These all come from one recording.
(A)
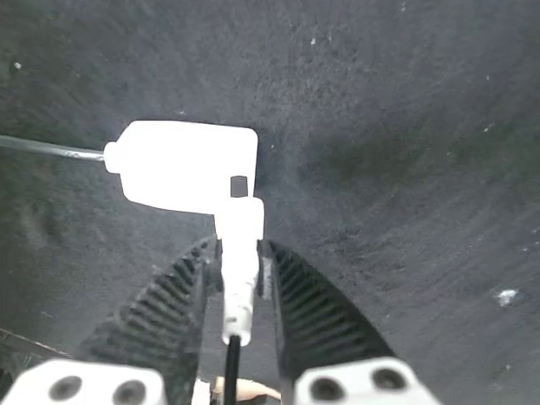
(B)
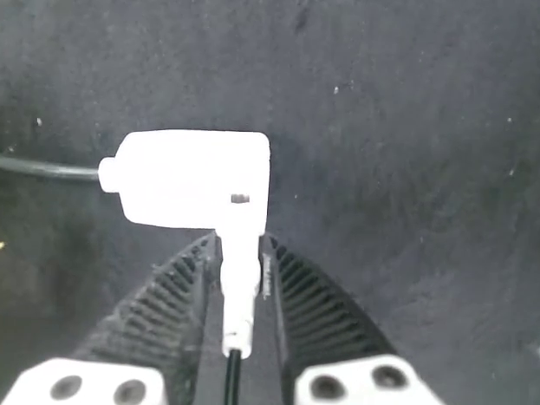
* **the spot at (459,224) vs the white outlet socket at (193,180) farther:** The spot at (459,224)
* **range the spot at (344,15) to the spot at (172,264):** 3.5 inches
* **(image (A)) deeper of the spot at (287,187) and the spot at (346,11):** The spot at (287,187)
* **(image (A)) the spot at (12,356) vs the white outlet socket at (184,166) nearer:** The white outlet socket at (184,166)
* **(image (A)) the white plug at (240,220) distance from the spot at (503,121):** 3.8 inches
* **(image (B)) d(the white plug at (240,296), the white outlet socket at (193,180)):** 1.5 inches
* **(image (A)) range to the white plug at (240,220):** 4.8 inches
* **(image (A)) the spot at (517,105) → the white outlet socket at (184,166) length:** 4.5 inches
